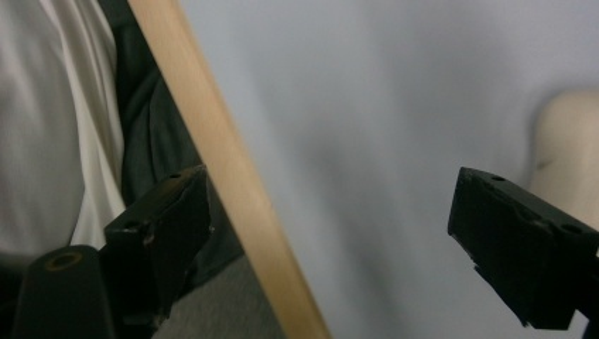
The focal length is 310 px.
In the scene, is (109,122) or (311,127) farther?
(109,122)

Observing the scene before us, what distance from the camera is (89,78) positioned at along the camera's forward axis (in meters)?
0.213

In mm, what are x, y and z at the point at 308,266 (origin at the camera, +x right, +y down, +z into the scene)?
(6, 56, 177)

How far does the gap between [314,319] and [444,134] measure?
137 mm

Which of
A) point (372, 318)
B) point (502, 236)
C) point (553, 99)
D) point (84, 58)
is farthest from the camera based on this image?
point (84, 58)

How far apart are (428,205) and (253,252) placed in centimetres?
11.0

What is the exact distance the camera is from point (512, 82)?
0.505 feet

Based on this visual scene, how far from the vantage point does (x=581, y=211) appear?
0.420 feet

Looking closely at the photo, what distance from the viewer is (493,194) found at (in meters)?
0.076

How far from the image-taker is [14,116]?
19.6 centimetres

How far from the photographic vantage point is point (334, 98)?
16.5 cm

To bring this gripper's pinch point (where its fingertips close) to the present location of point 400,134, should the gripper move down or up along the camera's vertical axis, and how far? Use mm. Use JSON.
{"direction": "up", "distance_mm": 25}

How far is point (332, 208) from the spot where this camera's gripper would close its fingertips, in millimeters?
62

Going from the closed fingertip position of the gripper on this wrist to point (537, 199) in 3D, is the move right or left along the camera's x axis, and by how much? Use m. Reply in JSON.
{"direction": "right", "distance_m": 0.048}

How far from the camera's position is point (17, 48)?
0.636ft

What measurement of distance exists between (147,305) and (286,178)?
114 mm

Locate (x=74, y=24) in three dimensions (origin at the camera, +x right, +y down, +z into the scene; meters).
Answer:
(-0.154, -0.099, 0.209)

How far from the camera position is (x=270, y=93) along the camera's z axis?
169 millimetres

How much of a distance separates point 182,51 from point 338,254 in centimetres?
15.6

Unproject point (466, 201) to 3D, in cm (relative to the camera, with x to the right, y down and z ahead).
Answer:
(4.7, 0.9, 8.6)

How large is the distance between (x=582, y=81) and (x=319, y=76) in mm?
129

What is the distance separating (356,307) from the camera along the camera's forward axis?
17.7 centimetres

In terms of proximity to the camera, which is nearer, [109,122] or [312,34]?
[312,34]

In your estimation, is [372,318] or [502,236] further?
[372,318]

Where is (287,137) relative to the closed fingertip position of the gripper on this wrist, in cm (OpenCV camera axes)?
(-1.5, -2.4, 5.8)

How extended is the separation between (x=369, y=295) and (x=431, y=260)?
40mm

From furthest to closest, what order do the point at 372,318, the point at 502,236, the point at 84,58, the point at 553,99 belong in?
the point at 84,58, the point at 372,318, the point at 553,99, the point at 502,236
